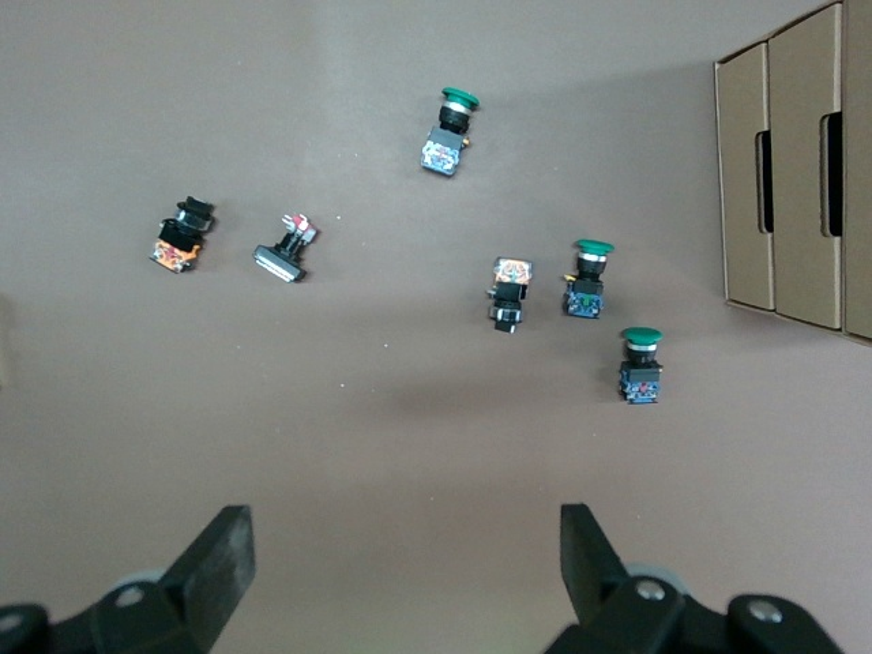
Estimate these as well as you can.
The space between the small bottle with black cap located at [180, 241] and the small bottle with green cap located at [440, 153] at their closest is 21.7 cm.
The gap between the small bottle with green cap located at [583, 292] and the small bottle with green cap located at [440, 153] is 14.5 cm.
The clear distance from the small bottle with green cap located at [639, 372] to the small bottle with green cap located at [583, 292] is 3.8 cm.
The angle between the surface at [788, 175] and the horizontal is 89°.
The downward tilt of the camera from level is 78°.
